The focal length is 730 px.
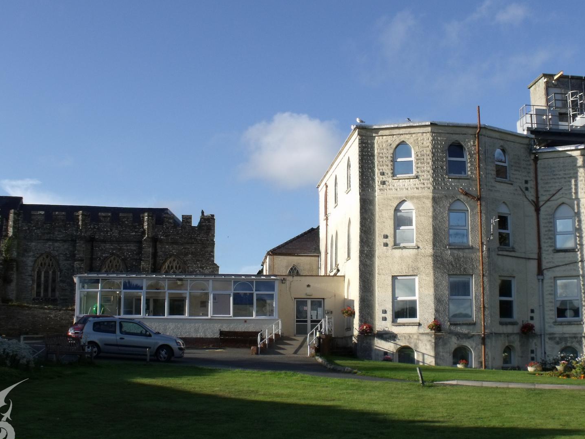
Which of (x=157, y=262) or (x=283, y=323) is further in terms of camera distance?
(x=157, y=262)

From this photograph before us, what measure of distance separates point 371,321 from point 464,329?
3.52 m

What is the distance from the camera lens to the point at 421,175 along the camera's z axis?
1134 inches

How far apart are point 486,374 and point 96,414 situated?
43.4 ft

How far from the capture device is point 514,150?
30.2 m

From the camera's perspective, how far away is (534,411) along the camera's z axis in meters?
13.5

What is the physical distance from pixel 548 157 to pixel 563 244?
3.69m

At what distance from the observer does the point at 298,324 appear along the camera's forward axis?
112 feet

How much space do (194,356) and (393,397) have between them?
13079 mm

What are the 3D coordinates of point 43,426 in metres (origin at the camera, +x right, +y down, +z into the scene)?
(-3.59, 2.99, 10.61)

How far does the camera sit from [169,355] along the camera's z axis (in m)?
24.7

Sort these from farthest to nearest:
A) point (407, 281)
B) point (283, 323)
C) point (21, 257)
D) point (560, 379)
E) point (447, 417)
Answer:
point (21, 257) → point (283, 323) → point (407, 281) → point (560, 379) → point (447, 417)

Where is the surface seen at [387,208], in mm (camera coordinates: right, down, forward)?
(3756, -449, 28922)

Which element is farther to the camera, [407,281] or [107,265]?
[107,265]

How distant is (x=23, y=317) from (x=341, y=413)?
32377 mm

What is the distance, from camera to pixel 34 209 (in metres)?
53.9

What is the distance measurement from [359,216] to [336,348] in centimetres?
564

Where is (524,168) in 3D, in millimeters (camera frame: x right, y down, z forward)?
(9604, -2111, 30301)

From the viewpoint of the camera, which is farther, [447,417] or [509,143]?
[509,143]

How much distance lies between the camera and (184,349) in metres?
27.9

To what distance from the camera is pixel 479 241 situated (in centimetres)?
2837

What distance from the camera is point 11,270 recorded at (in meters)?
46.0

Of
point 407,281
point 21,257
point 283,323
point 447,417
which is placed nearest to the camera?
point 447,417
